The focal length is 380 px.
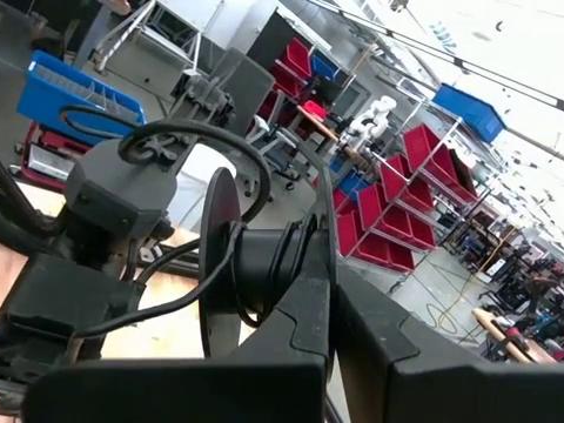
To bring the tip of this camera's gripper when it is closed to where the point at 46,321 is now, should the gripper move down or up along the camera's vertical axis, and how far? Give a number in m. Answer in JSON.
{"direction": "down", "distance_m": 0.039}

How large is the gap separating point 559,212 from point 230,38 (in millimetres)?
4401

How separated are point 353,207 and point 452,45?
247.6cm

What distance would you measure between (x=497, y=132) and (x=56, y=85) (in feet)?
10.20

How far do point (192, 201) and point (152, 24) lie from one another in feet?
11.53

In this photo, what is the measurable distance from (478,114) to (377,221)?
117.3 centimetres

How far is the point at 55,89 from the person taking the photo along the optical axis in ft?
5.81

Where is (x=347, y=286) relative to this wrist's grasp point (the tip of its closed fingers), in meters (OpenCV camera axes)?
(0.001, -0.002, -0.021)

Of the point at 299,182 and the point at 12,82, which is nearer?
the point at 12,82

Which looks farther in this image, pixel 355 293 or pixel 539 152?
pixel 539 152

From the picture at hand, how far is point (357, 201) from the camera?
356.6cm

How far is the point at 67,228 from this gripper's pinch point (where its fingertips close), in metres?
0.21

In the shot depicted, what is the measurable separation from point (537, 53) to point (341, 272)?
15.608 ft

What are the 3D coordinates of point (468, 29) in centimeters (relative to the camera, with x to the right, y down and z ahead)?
(214.9, -209.2, 429.2)

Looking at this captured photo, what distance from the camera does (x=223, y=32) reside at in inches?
187.05

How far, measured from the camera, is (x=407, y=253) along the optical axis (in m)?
3.85

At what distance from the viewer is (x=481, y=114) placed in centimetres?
296.0

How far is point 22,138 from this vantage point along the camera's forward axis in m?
2.23

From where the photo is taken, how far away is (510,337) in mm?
2186

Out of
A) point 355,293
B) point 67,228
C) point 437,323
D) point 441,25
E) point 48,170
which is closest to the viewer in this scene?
point 355,293

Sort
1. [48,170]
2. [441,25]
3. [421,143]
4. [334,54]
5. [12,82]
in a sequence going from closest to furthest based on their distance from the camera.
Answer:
1. [48,170]
2. [12,82]
3. [421,143]
4. [441,25]
5. [334,54]

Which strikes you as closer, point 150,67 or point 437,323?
point 437,323

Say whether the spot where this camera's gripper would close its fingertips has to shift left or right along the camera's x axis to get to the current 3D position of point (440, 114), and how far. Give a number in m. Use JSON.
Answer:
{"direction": "right", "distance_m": 1.350}

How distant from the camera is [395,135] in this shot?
11.720 feet

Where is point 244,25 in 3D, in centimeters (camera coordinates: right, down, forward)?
(-46.2, -234.1, 479.4)

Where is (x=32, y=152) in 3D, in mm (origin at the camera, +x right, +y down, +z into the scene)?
(-1279, -304, 1977)

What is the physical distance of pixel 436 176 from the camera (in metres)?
3.24
